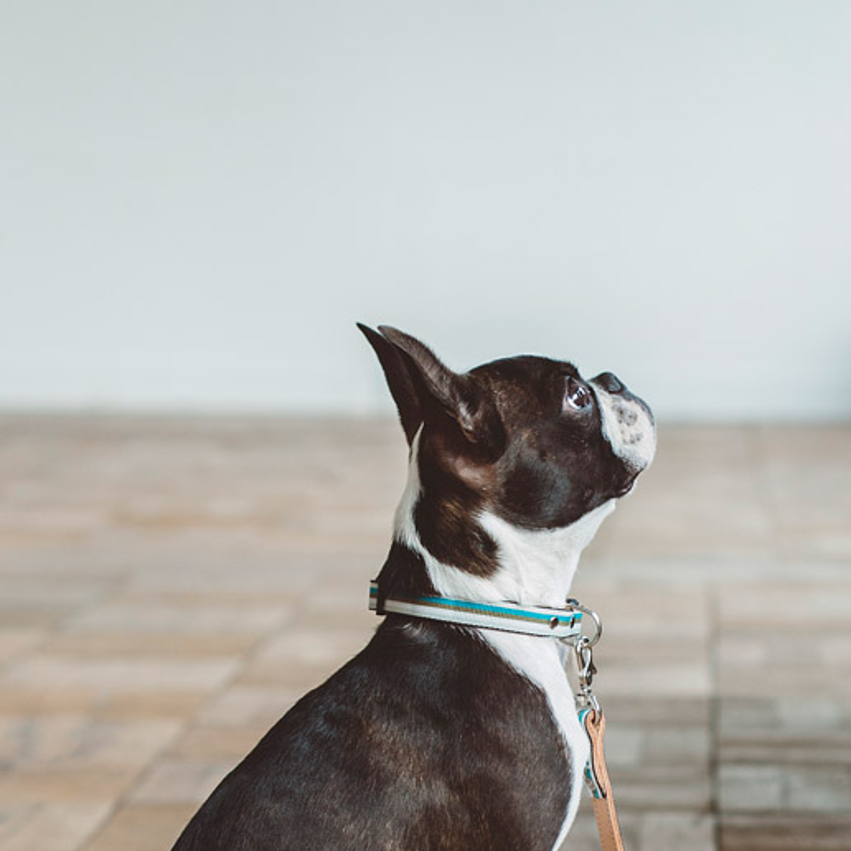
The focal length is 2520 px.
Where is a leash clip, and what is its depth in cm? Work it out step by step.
Location: (586, 660)
Edge pixels: (584, 606), (586, 713)
Size in pixels = sqrt((586 - 584)^2 + (713 - 606)^2) = 107 px
True size ≈ 5.7 cm
Depth = focal length * true size / size in pixels = 2520 * 5.7 / 107 = 134.2 cm
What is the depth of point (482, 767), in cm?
126.7
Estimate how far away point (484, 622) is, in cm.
127.9
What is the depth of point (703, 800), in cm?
193.2
